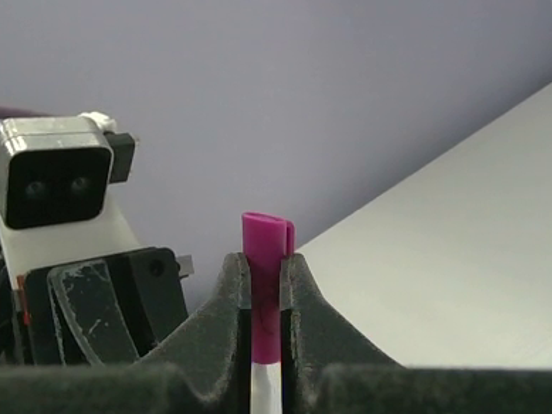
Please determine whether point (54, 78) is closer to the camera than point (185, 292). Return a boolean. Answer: True
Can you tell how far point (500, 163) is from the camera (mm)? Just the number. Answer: 723
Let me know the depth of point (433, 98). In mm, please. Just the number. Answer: 817
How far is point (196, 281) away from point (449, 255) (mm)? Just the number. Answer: 354
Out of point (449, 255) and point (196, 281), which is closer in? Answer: point (449, 255)
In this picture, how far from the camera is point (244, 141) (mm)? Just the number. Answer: 749
